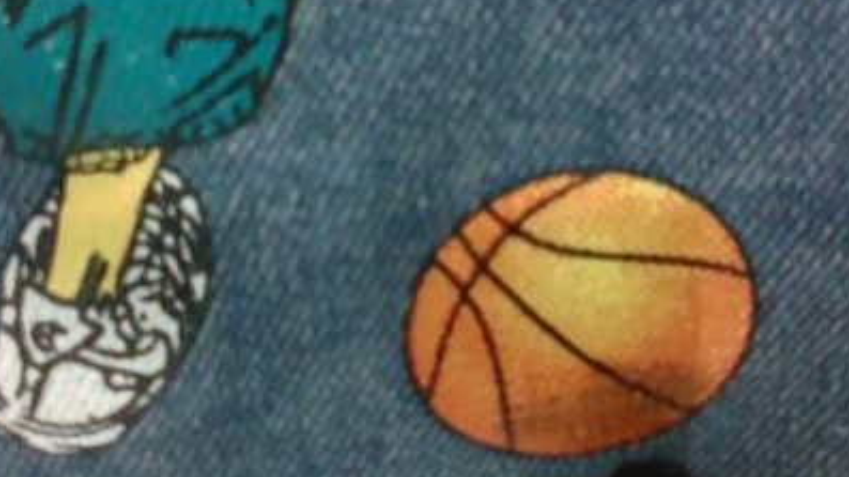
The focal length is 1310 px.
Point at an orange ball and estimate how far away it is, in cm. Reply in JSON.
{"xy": [580, 319], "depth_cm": 11.4}
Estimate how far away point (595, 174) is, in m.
0.11
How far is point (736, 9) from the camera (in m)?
0.10
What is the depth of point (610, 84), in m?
0.11
